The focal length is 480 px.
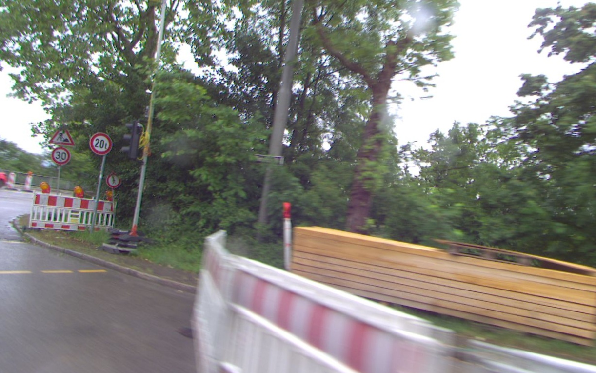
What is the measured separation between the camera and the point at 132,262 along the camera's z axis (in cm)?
1052

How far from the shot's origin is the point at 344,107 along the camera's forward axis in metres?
16.6

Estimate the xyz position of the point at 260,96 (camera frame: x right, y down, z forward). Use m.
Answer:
(-1.07, -2.51, 14.33)

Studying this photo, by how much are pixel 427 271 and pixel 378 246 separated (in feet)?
3.00

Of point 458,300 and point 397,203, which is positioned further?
point 397,203

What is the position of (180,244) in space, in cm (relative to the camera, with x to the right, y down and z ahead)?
(-283, 137, 1198)

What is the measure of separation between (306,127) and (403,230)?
7.32 metres

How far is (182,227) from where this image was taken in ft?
41.5

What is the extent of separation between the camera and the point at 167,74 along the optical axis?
14.3 m

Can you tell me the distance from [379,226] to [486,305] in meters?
5.10

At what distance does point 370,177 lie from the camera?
10223mm

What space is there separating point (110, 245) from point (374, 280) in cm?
725

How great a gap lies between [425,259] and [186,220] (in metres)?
6.68

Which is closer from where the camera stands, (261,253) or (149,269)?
(149,269)

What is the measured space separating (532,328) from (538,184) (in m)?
6.58

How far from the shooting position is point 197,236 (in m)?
12.1

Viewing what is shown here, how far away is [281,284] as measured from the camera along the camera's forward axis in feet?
29.6

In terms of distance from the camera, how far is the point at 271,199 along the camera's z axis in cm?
1116

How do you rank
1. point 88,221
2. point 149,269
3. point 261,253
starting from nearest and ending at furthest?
1. point 149,269
2. point 261,253
3. point 88,221

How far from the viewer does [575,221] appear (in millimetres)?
10122

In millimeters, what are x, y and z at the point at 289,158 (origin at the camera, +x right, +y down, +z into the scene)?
(-225, -815, 14740)

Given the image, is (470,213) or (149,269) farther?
(470,213)

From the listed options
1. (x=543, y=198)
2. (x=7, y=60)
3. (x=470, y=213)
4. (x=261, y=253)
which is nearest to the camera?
(x=261, y=253)
